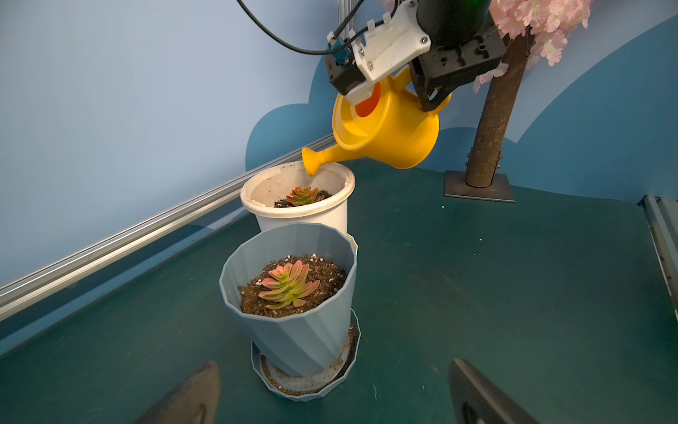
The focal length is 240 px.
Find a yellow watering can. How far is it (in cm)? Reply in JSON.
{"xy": [389, 131], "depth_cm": 27.2}
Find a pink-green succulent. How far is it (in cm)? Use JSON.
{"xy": [287, 284], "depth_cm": 24.5}
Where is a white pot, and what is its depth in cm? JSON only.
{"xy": [304, 216], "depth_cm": 29.6}
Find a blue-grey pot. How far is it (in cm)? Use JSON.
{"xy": [304, 338], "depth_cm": 20.0}
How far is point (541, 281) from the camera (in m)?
0.354
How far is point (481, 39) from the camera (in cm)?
19.6
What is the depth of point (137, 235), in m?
0.388
